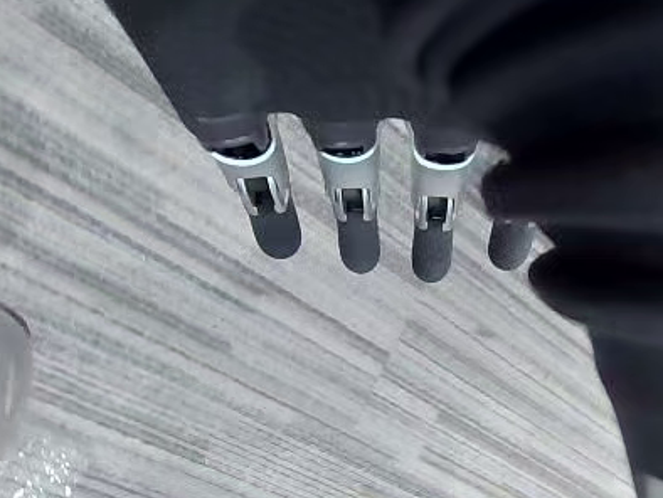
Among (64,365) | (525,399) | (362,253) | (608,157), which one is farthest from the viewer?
(525,399)

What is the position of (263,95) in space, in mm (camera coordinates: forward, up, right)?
(102, 28, -12)

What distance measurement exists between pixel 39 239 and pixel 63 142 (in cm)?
9.5

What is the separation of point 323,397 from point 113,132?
0.356 meters

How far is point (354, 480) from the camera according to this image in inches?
24.16

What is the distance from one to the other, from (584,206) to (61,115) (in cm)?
57.8

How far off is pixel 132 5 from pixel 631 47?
0.072m

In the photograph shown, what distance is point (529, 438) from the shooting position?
71.1 cm

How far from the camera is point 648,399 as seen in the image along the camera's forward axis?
69 millimetres

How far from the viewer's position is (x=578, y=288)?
71 mm

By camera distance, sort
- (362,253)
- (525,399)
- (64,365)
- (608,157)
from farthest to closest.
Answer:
(525,399), (64,365), (362,253), (608,157)

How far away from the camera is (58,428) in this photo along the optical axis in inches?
20.87

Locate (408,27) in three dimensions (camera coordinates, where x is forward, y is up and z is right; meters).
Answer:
(0.072, 0.029, 0.011)

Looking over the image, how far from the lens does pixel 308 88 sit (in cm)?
9.6

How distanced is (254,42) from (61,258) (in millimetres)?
518

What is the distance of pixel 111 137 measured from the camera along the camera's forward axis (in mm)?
567

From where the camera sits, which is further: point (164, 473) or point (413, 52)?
point (164, 473)

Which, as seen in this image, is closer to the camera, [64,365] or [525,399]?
[64,365]

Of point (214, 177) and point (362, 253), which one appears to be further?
point (214, 177)

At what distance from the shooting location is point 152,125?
579mm

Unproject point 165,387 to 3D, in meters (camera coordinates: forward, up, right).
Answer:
(0.560, -0.148, -0.171)

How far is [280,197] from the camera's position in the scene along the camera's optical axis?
152 millimetres
